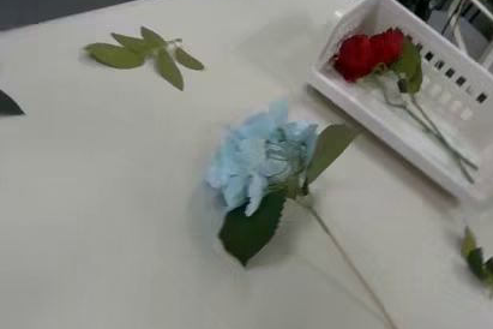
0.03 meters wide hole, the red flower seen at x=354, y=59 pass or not no
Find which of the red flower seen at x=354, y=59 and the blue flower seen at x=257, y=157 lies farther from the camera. the red flower
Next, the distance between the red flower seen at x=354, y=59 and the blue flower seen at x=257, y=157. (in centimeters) about 37.6 centimeters
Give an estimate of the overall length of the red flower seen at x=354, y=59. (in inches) about 4.9 inches
